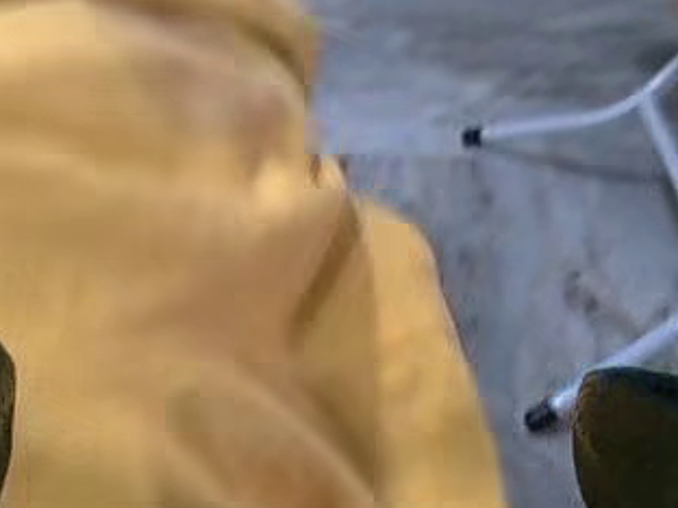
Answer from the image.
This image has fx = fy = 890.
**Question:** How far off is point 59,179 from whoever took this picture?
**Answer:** About 17.1 cm.

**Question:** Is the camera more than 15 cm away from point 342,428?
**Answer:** Yes.

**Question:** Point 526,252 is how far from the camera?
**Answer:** I'd estimate 115.5 cm.

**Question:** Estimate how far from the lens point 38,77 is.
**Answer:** The camera is 18.1 cm from point 38,77.

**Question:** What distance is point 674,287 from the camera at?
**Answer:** 113.1 cm.

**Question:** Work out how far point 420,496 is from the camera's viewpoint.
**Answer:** Close to 22.0 cm.

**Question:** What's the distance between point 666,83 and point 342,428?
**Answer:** Looks like 100.8 cm.

